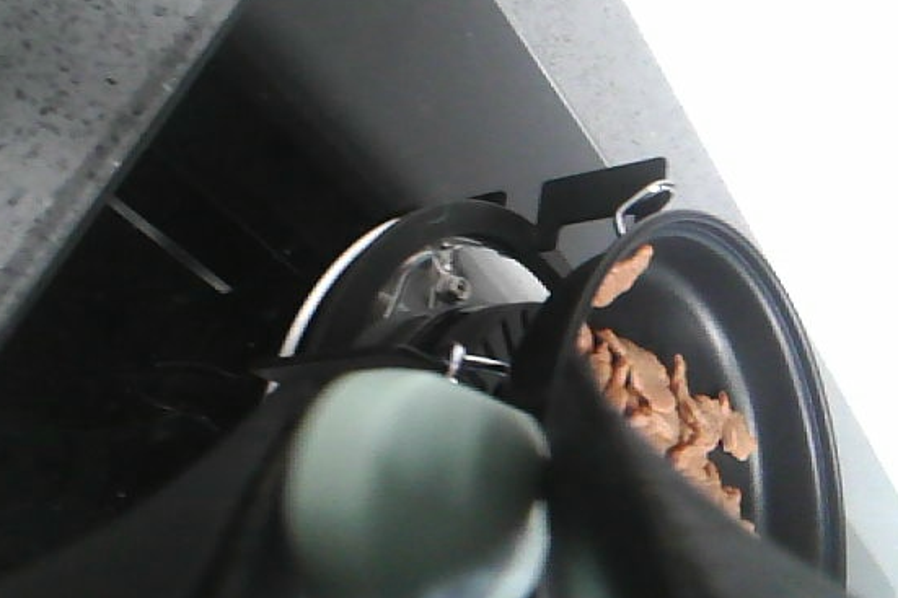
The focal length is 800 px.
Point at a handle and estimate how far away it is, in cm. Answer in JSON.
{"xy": [589, 196], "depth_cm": 27.9}
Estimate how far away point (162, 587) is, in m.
0.07
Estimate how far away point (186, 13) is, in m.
0.21
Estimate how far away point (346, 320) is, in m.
0.22
